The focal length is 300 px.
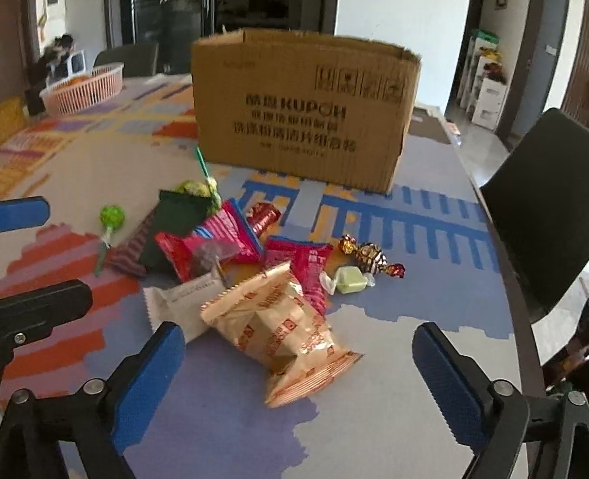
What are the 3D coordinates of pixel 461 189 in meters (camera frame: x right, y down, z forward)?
(0.219, -0.066, 0.347)

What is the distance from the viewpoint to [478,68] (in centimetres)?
268.6

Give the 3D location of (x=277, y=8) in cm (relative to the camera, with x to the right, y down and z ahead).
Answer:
(-22.3, -278.4, 283.2)

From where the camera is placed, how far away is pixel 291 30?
143.2cm

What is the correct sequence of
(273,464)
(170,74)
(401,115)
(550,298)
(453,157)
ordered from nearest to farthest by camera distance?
(273,464), (401,115), (453,157), (550,298), (170,74)

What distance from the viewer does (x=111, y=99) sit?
0.60 m

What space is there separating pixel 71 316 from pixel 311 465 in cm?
14.4

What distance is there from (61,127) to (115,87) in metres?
0.20

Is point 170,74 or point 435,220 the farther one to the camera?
point 170,74

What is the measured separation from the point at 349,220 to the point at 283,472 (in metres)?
0.22

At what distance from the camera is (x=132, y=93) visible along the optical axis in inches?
24.59

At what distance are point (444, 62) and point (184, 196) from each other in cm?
140.4

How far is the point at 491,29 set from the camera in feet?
8.64

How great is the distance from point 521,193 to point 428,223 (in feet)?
1.74

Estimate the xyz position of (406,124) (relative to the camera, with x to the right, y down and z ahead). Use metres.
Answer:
(0.107, -0.110, 0.257)

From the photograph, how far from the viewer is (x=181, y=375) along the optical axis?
168mm

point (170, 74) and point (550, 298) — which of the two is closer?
point (550, 298)

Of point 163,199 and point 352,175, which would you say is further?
point 352,175

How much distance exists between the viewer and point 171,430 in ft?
0.46

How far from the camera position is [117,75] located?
59.2 cm

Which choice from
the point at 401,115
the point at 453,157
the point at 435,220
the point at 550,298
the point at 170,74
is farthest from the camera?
the point at 170,74

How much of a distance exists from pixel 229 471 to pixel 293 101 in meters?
0.30

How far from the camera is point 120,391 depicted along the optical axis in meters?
0.06
